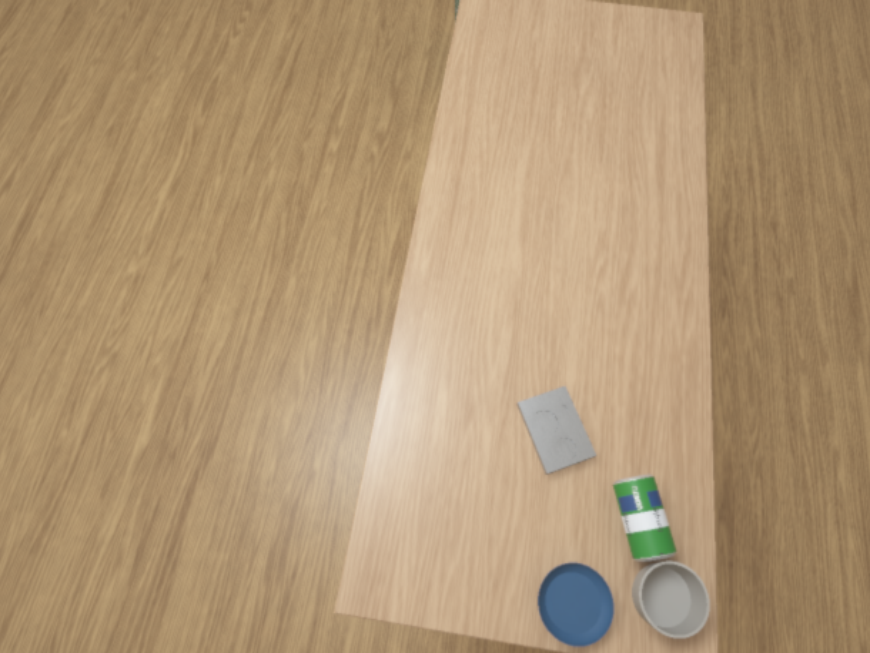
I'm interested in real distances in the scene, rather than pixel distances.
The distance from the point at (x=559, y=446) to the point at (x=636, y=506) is 151 mm.
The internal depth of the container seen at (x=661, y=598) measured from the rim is 46 mm.
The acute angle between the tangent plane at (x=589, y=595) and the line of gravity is 90 deg.
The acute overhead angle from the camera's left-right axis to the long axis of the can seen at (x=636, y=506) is 81 deg.
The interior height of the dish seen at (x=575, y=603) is 16 mm.
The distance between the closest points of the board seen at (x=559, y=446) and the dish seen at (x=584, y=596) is 137 mm.
